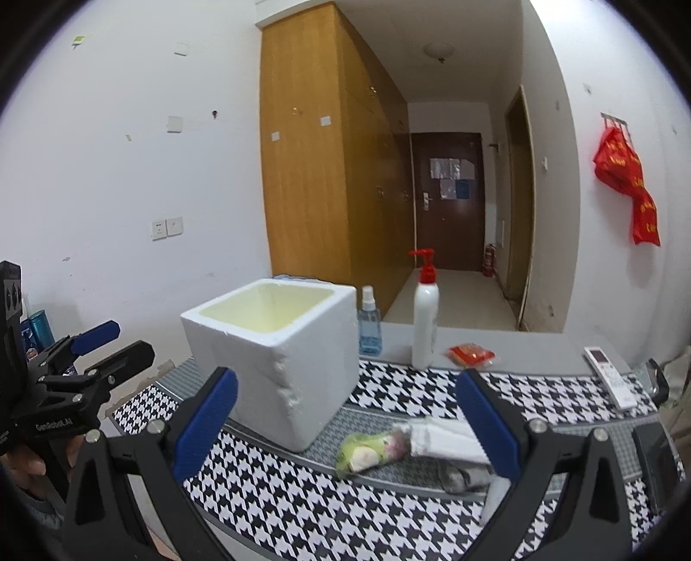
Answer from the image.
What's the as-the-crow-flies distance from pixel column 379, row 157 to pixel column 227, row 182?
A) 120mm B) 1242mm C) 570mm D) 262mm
B)
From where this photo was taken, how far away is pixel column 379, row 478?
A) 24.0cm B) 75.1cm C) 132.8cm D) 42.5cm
A)
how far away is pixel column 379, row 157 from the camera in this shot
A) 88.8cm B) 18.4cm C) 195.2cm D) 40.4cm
C)
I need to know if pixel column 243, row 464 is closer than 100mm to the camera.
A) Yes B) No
B)
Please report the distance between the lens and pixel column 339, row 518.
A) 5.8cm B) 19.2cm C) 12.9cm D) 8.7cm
B)
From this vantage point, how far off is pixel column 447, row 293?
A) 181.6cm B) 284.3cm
B)
